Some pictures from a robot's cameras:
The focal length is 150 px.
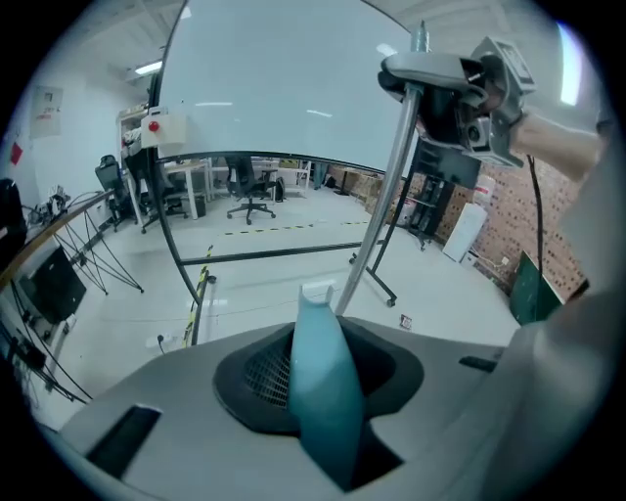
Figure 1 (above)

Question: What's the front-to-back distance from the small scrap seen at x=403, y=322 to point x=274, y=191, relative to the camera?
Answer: Approx. 156.3 centimetres

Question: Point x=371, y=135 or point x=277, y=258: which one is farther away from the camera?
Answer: Point x=277, y=258

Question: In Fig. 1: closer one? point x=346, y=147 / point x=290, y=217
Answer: Point x=346, y=147

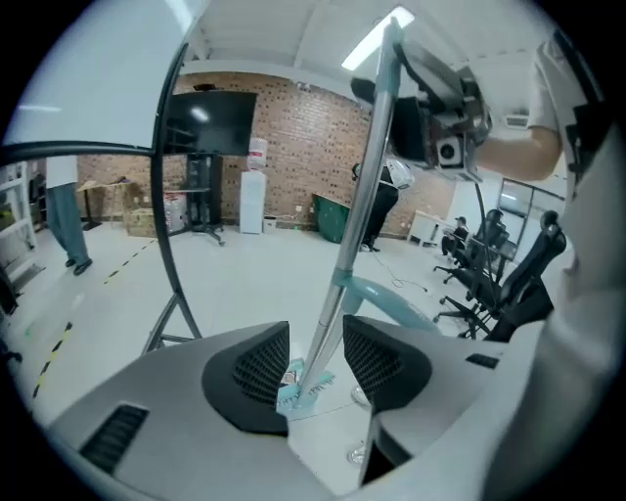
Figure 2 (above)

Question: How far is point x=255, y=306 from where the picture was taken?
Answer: Approx. 88.3 centimetres

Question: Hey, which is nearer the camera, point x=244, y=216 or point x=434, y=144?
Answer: Point x=434, y=144

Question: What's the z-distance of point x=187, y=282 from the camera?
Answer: Approx. 89.1 centimetres

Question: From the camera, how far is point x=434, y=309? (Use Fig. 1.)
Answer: Approx. 94.7 centimetres

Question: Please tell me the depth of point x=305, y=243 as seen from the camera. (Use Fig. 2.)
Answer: Approx. 206.4 centimetres

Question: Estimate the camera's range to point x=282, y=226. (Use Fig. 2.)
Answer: Approx. 247.2 centimetres

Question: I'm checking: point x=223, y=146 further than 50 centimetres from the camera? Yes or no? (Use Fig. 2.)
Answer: Yes

